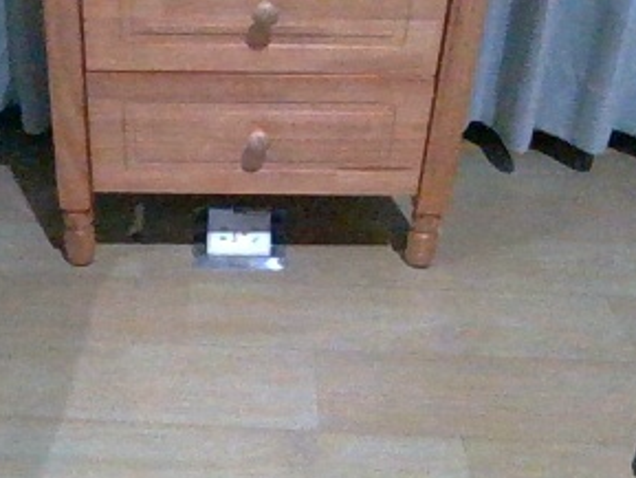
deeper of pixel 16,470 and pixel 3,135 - Pixel 3,135.
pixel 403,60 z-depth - 91.3 centimetres.
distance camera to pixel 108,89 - 89.0 centimetres.
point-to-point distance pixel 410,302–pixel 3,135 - 71.6 centimetres.
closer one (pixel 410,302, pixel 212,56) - Pixel 212,56.
